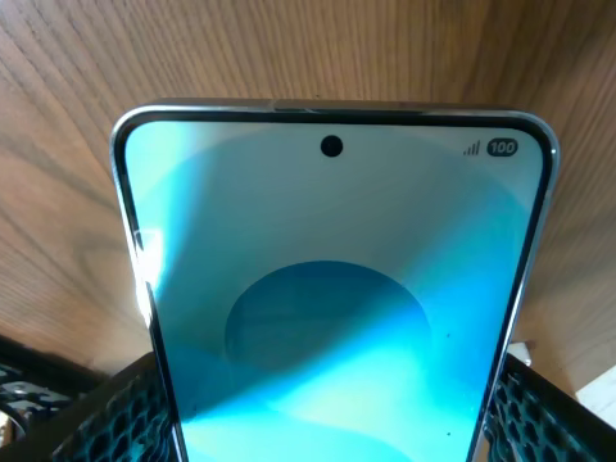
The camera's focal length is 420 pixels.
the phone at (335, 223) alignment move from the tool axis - Right 0 centimetres / up 4 centimetres
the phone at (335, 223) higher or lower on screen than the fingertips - Higher
